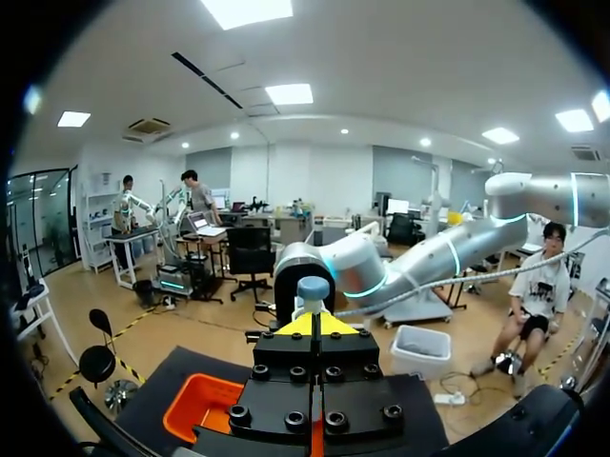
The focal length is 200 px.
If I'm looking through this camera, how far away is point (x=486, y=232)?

approx. 12.4 in

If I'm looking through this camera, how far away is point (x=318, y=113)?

approx. 117.4 in

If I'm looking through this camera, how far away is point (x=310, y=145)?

approx. 179.2 in

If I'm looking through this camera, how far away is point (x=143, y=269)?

approx. 100.8 in

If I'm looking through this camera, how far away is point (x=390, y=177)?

approx. 188.4 in

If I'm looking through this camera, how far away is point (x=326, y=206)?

approx. 195.7 in

